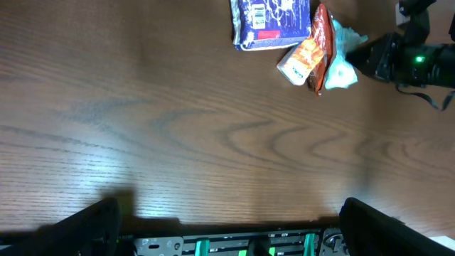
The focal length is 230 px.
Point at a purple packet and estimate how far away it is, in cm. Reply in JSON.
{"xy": [272, 23], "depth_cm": 34.8}
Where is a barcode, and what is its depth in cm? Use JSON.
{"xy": [257, 11], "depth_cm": 33.7}
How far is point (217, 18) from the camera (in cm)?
36.9
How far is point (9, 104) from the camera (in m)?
0.277
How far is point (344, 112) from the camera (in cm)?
51.1
